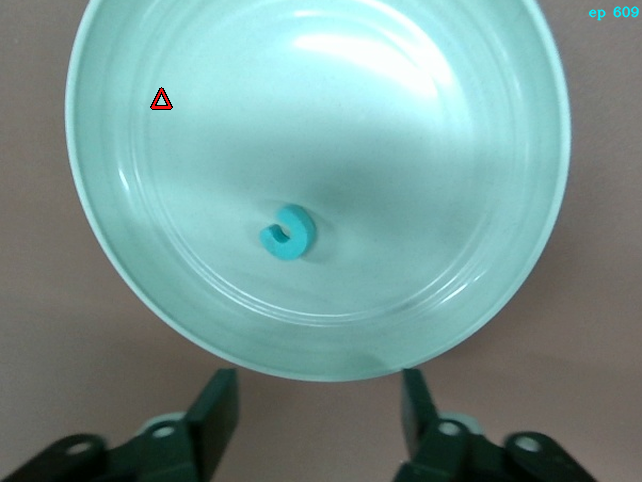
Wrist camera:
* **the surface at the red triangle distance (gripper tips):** 14 cm.
